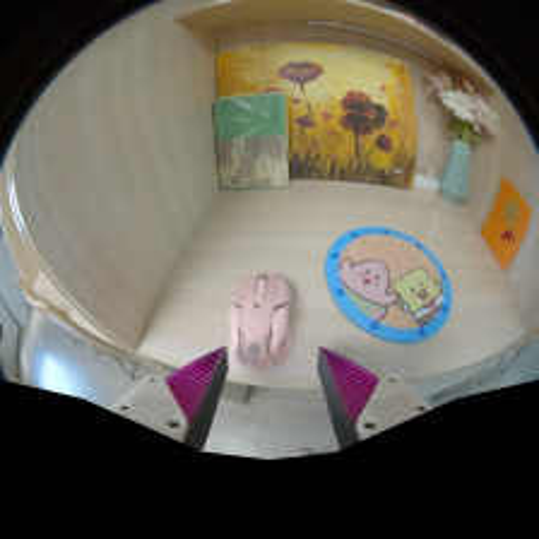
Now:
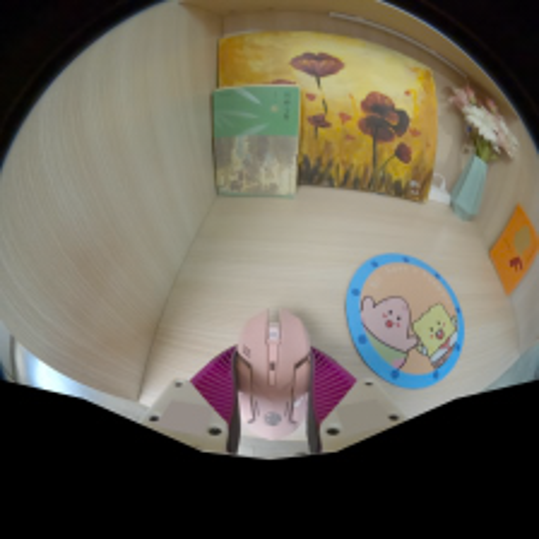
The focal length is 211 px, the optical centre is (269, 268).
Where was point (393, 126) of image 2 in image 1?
[371, 119]
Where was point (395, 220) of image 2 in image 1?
[379, 202]
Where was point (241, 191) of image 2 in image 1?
[241, 184]
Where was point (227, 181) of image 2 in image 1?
[228, 177]
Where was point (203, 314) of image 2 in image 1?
[203, 275]
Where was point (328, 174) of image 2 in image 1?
[316, 167]
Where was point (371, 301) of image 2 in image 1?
[349, 263]
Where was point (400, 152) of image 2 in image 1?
[381, 143]
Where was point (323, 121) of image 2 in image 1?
[309, 121]
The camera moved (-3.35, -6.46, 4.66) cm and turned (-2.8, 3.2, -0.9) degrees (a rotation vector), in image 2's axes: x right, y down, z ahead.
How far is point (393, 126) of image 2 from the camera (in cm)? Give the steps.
Match in image 1: (371, 119)
Lens distortion: too large to triangulate
Depth by eye ~ 30.6 cm
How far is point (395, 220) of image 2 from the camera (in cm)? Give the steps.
Match in image 1: (379, 202)
Lens distortion: too large to triangulate
Depth by eye ~ 36.5 cm
